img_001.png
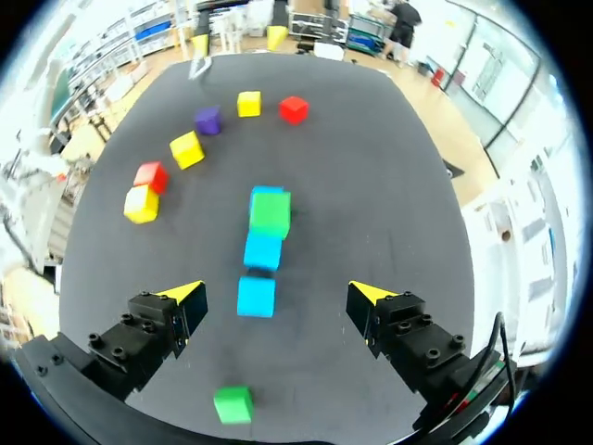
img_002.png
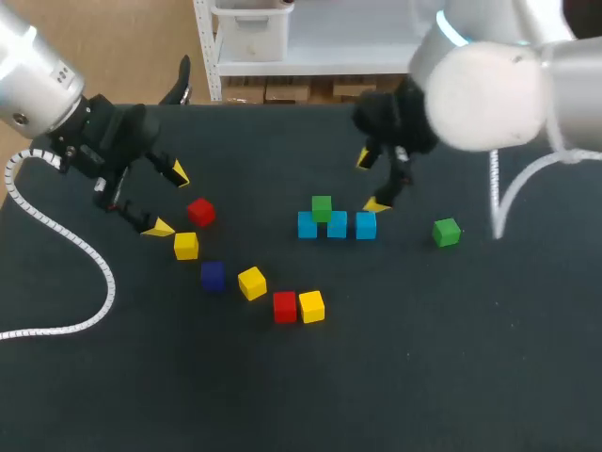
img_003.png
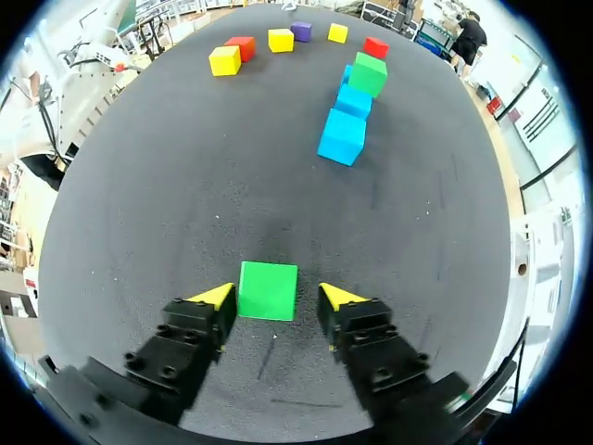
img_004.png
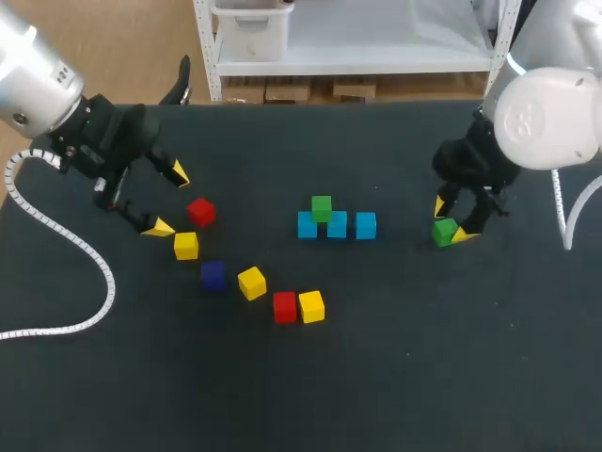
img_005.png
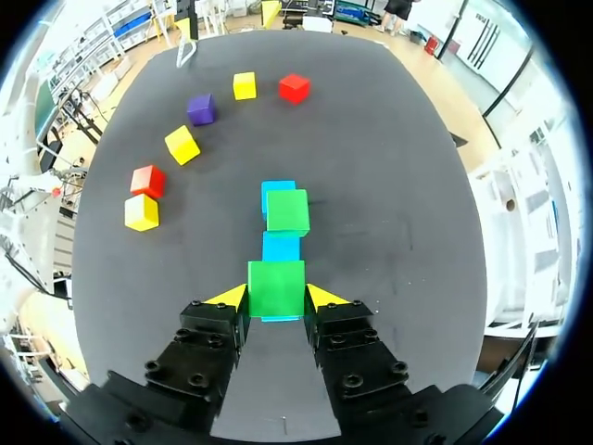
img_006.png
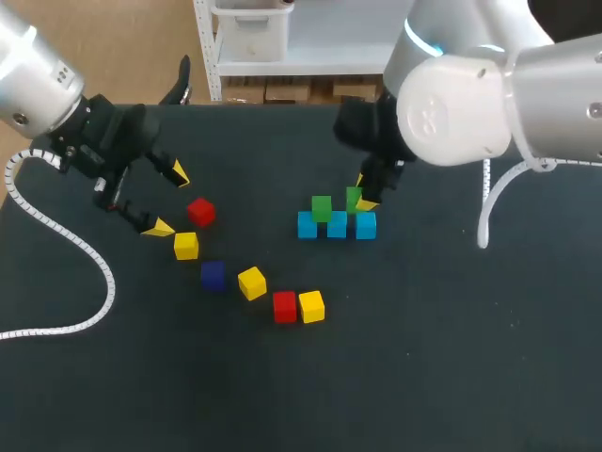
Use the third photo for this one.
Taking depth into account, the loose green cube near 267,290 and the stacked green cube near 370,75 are 180 millimeters apart.
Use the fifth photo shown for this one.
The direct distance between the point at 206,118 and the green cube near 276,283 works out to 228 millimeters.
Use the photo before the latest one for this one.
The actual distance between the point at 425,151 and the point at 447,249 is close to 149 millimeters.
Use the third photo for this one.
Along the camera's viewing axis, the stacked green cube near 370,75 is 123 millimeters out.
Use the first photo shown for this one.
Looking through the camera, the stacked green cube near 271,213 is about 151 millimeters away.
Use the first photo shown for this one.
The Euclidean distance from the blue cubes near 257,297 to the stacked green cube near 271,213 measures 71 millimeters.
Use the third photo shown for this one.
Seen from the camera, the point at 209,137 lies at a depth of 156 millimeters.
